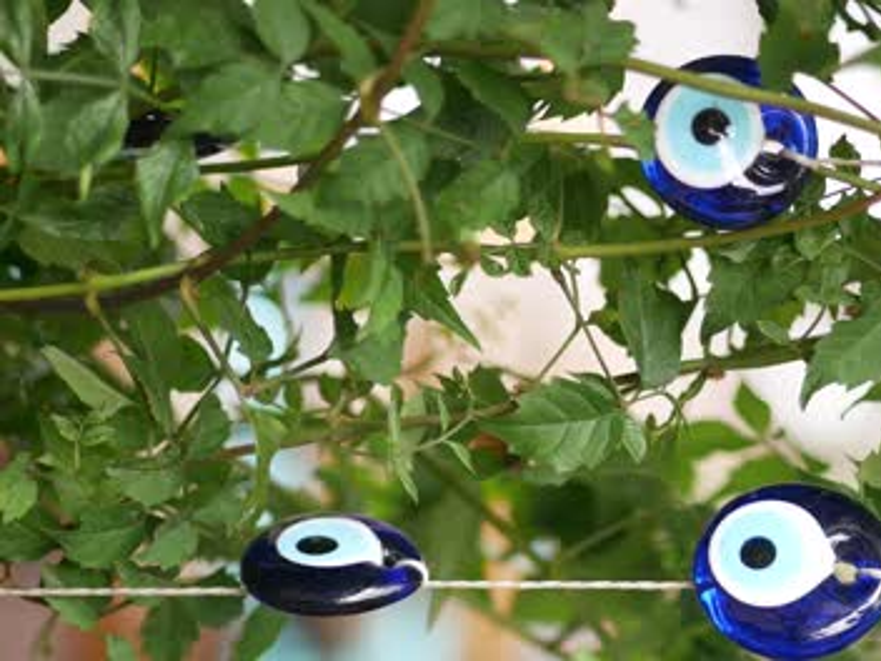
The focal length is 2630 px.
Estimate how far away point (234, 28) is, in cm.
62.1
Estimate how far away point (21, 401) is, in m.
0.85
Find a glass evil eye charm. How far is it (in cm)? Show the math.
Location: (331, 567)
Opposite edges: (241, 567), (421, 564)
Span in the image = sqrt((421 - 241)^2 + (567 - 564)^2) = 180 px
Physical span: about 4.9 cm
Depth = focal length * physical span / span in the image = 2630 * 4.9 / 180 = 71.6 cm
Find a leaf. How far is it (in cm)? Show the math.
Location: (569, 426)
Opposite edges: (481, 424), (641, 431)
Span in the image = sqrt((641 - 481)^2 + (431 - 424)^2) = 160 px
Physical span: about 4.3 cm
Depth = focal length * physical span / span in the image = 2630 * 4.3 / 160 = 70.7 cm
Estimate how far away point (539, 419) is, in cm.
69.8
